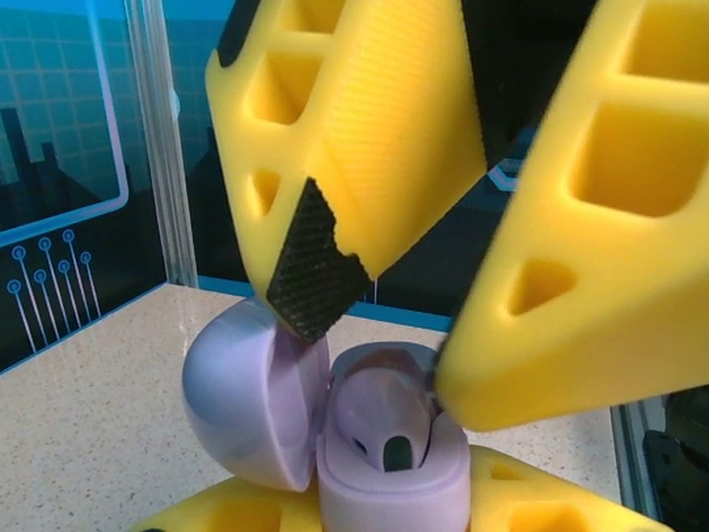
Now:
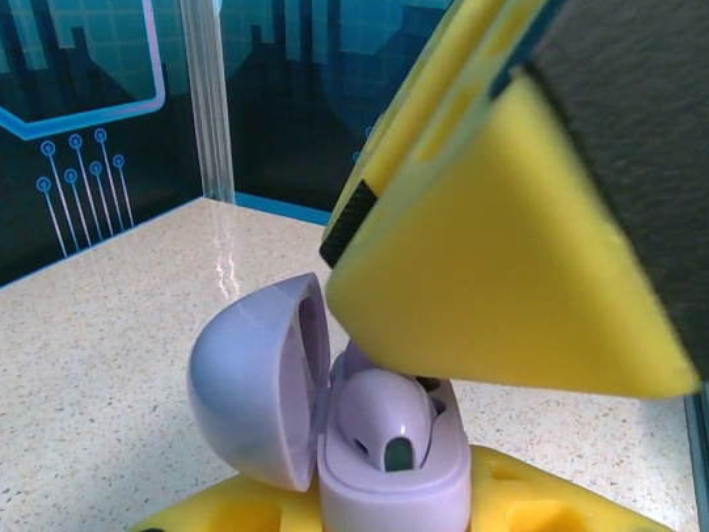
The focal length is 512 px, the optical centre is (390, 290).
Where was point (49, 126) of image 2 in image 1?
[19, 232]
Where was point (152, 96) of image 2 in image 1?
[116, 195]
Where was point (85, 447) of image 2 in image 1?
out of view
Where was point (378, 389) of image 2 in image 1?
moved
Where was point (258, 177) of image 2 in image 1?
[219, 260]
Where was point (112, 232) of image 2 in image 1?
[79, 325]
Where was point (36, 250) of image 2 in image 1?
[6, 350]
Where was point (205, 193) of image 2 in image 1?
[168, 279]
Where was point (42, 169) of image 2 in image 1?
[13, 272]
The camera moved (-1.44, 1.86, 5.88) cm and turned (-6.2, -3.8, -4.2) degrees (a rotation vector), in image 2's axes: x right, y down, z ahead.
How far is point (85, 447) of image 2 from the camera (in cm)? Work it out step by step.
In image 1: out of view, so can't triangulate
Depth by eye: about 38.2 cm
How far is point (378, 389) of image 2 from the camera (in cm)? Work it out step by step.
In image 1: it moved, so can't triangulate
Depth by eye: about 6.4 cm
